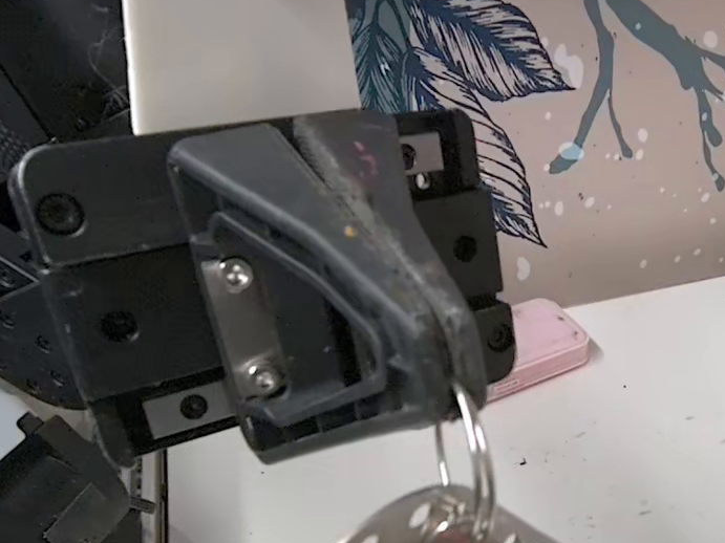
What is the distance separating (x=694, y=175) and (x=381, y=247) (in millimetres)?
788

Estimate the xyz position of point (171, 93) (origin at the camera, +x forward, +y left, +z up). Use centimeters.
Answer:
(17.8, 3.8, 3.4)

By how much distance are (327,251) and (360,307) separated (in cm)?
1.1

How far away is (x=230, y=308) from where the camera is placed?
161 millimetres

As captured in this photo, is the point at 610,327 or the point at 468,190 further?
the point at 610,327

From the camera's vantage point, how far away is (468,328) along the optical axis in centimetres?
10.3

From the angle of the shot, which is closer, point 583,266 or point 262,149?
point 262,149

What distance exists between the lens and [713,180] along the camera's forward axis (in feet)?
2.650

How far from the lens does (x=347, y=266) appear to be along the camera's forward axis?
4.62 inches

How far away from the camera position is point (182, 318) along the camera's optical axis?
17.2cm

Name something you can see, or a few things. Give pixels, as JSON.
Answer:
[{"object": "metal ring", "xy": [477, 452]}]

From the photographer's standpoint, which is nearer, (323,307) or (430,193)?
(323,307)

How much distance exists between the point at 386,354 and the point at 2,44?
17.2 cm

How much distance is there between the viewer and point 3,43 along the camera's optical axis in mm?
239

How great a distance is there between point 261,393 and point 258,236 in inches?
1.53

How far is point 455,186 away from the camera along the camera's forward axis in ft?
0.643

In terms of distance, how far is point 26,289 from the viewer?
278 millimetres

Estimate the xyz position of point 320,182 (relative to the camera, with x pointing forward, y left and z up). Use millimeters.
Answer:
(141, 6, 14)
